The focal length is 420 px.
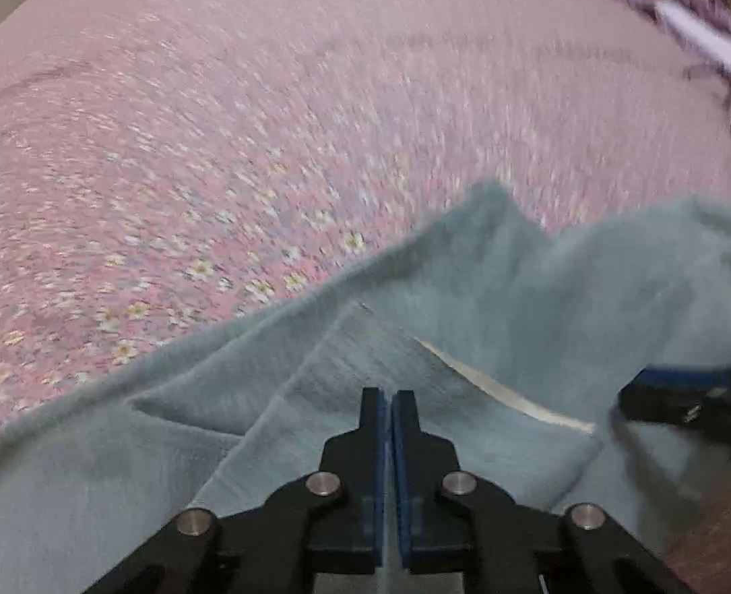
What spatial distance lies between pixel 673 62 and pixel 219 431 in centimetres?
80.1

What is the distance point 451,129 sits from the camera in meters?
0.236

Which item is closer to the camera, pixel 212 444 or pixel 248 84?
pixel 212 444

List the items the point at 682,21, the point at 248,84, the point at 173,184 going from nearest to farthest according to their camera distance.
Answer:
the point at 173,184 → the point at 248,84 → the point at 682,21

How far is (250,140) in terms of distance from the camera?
21.8cm

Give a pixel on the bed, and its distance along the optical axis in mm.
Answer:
(195,71), 256 mm

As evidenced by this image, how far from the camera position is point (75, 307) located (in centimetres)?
15.5

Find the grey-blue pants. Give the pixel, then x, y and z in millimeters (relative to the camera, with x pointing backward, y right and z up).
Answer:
(466, 307), at (-175, 43, -4)

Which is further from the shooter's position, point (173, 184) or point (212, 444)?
point (173, 184)

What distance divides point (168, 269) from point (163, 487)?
95mm

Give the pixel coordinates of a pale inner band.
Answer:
(504, 398)

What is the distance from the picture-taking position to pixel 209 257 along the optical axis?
0.583 feet

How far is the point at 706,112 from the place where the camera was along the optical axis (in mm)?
370

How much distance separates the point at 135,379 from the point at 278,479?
6.8 centimetres

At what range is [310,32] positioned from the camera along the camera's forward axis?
0.300 m

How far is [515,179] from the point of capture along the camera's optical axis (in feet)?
0.712

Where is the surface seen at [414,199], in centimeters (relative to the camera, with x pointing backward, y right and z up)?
(-20.0, 2.4, 4.8)

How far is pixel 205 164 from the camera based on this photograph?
206 mm

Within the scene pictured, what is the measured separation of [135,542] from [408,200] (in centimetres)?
18.9

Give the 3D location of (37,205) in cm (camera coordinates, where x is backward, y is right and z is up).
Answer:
(-18.0, -19.1, 5.2)
